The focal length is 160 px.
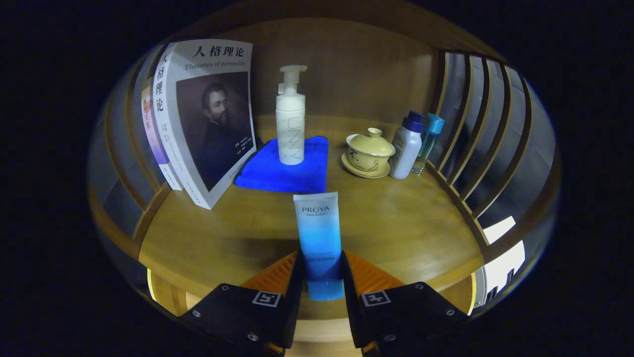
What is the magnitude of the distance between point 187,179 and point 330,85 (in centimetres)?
29.2

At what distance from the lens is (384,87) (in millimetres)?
251

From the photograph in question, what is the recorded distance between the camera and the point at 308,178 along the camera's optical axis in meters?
0.23

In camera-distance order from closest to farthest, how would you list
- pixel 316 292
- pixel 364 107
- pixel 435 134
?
pixel 316 292 → pixel 435 134 → pixel 364 107

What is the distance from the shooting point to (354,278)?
88 mm

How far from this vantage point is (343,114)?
29.9 centimetres

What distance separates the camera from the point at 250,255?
0.15 meters

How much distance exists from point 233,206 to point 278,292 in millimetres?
164

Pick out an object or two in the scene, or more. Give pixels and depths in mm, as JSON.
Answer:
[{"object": "teal bottle", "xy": [429, 141], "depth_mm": 244}, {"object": "saucer", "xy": [367, 174], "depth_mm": 256}, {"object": "folded blue cloth", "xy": [290, 171], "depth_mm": 234}, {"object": "wooden countertop", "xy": [411, 233], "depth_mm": 184}, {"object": "white pump bottle", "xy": [290, 119], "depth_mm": 200}, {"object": "blue-and-white squeeze tube", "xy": [319, 238], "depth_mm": 120}]

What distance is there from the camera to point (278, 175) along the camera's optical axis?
228 mm

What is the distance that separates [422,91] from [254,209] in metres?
0.42

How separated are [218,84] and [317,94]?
18.8 centimetres

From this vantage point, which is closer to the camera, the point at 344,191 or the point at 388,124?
the point at 344,191

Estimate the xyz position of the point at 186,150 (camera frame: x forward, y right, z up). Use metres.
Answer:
(0.125, -0.144, 0.043)

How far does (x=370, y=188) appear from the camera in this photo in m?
0.25

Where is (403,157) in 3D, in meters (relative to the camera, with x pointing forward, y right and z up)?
(0.237, 0.134, 0.052)

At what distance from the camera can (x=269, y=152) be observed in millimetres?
269

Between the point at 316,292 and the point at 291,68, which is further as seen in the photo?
the point at 291,68
